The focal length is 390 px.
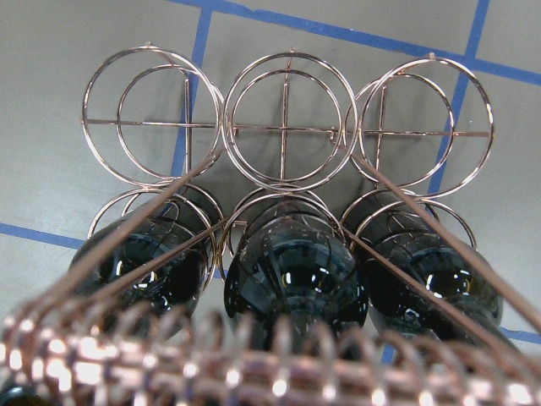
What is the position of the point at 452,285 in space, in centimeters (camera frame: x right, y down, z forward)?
(8.8, 4.2, 19.5)

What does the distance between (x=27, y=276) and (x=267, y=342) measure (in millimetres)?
337

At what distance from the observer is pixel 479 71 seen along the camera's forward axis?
347 millimetres

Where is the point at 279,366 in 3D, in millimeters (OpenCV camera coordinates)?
(1, 49, 115)

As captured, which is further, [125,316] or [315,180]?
[315,180]

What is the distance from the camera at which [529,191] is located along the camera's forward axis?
1.194 ft

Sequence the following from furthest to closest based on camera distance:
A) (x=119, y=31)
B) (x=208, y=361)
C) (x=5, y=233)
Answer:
(x=5, y=233) → (x=119, y=31) → (x=208, y=361)

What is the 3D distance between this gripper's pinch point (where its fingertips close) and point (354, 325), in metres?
0.03

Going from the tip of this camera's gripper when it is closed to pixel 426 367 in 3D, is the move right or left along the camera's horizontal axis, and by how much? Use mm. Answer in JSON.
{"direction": "right", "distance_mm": 54}

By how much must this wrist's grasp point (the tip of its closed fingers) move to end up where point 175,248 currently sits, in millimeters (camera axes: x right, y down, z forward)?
(-63, -35, 46)

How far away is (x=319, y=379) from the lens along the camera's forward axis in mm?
112

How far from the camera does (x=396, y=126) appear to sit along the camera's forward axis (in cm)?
35.4

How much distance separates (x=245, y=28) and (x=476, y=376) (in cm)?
31.9

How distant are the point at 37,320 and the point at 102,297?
60 mm

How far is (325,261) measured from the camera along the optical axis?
0.18 metres

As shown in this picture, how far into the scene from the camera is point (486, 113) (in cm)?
35.3

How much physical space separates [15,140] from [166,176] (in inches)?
5.62

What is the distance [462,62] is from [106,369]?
36.5 centimetres

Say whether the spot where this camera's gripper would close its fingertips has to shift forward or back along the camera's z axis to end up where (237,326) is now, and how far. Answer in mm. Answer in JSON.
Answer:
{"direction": "forward", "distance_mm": 20}

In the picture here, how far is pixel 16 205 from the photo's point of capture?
0.37 m

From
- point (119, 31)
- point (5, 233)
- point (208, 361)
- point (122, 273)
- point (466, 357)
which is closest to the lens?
point (208, 361)

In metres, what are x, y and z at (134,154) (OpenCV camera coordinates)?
(-0.130, -0.043, 0.360)

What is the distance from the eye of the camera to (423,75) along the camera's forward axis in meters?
0.35

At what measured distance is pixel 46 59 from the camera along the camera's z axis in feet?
1.14

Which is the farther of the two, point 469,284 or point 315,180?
point 315,180

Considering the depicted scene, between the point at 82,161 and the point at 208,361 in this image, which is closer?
the point at 208,361

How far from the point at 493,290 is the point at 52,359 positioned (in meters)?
0.19
